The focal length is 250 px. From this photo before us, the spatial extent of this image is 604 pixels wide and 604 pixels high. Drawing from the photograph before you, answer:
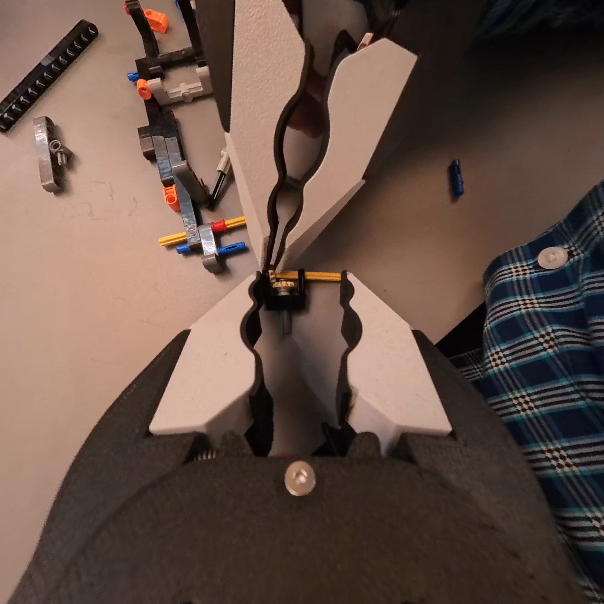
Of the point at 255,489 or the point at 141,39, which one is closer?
the point at 255,489

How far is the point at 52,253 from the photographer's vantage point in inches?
6.21

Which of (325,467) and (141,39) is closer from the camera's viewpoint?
(325,467)

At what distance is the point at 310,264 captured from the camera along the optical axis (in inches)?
6.15

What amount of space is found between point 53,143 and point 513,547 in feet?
0.894

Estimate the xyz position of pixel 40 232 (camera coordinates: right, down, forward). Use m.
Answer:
(-0.165, -0.044, 0.160)

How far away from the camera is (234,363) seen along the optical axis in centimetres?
7.9

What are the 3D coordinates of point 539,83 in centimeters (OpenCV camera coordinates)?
(16.8, -15.5, 18.0)

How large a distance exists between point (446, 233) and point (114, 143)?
0.228m

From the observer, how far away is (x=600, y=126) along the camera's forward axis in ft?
0.567

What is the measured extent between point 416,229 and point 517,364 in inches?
3.57

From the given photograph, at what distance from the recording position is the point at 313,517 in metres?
0.044

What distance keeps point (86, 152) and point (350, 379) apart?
0.736ft

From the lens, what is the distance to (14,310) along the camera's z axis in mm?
151

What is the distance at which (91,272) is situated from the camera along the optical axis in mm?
155

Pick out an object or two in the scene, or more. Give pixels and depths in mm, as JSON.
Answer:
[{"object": "long black beam", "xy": [45, 75], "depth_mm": 178}, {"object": "tan bevel gear", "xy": [284, 285], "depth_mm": 141}, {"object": "grey axle", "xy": [286, 323], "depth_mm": 145}, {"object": "table", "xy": [65, 294], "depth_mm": 153}, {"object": "single blue pin", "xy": [456, 178], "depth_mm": 160}, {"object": "yellow axle", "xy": [321, 276], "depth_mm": 149}]

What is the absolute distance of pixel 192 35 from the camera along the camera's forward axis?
180 millimetres

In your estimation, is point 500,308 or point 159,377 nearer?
point 159,377
